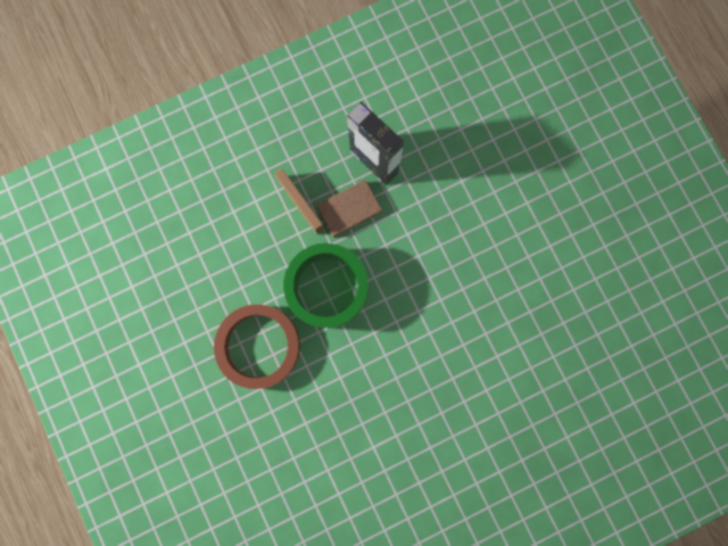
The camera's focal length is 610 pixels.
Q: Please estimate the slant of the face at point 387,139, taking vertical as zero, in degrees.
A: 90 degrees
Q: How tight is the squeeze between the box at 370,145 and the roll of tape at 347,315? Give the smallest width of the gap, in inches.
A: 4.0 in
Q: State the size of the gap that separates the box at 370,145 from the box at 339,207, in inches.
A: 0.6 in
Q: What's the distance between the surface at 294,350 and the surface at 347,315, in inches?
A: 3.2 in
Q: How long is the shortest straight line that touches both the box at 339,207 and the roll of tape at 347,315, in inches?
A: 0.6 in
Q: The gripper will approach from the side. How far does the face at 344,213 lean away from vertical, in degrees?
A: 90 degrees
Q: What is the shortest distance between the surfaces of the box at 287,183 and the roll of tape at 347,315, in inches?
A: 0.8 in
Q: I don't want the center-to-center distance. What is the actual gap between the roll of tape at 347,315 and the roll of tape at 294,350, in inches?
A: 0.4 in
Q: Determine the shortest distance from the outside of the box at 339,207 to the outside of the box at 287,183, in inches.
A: 0.2 in
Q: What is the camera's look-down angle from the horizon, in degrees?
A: 83 degrees
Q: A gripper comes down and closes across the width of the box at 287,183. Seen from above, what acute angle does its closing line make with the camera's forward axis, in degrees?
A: 54 degrees
